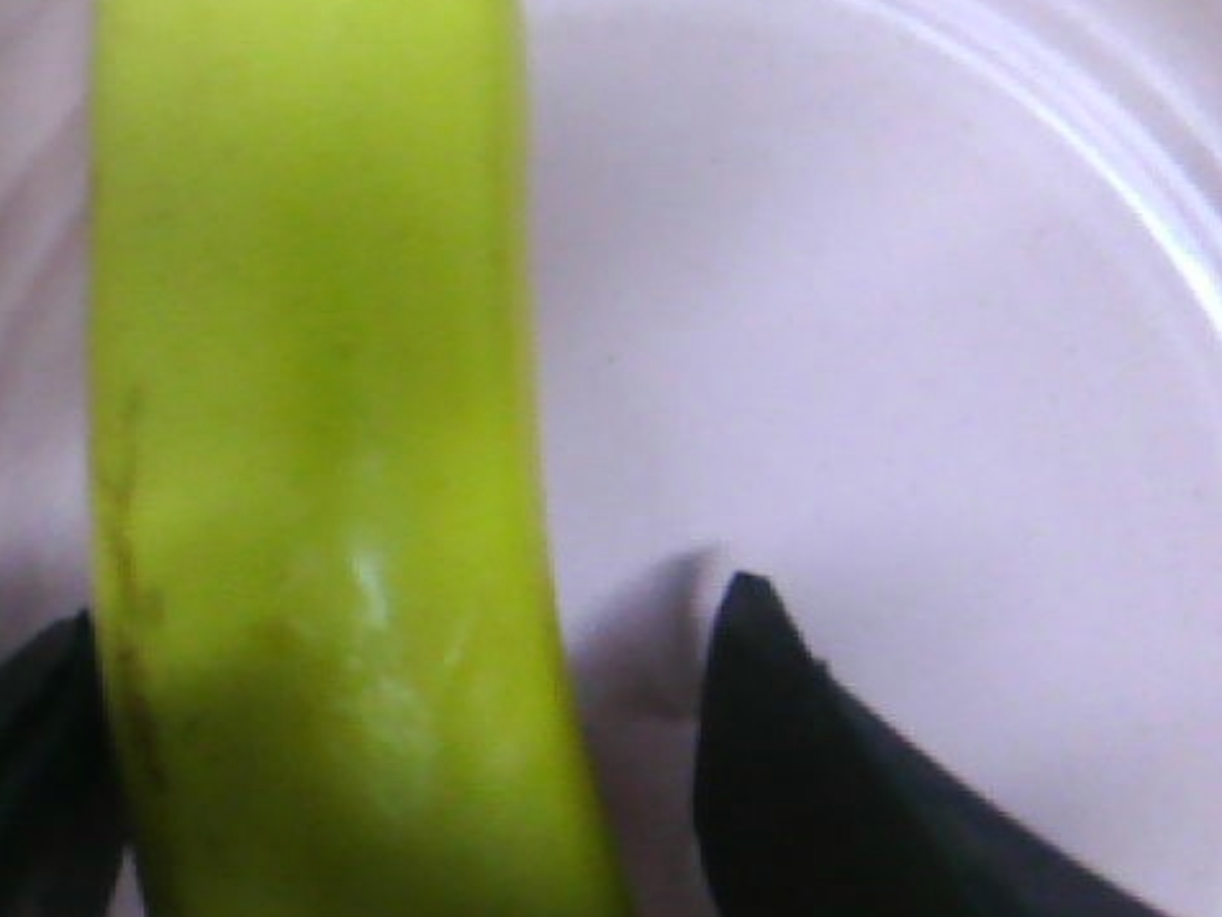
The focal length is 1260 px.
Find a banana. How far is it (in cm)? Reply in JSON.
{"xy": [304, 394], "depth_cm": 9.7}
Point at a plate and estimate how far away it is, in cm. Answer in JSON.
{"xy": [907, 345], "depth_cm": 14.7}
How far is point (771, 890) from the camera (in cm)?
10.9
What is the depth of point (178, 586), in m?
0.097
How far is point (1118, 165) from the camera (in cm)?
14.6
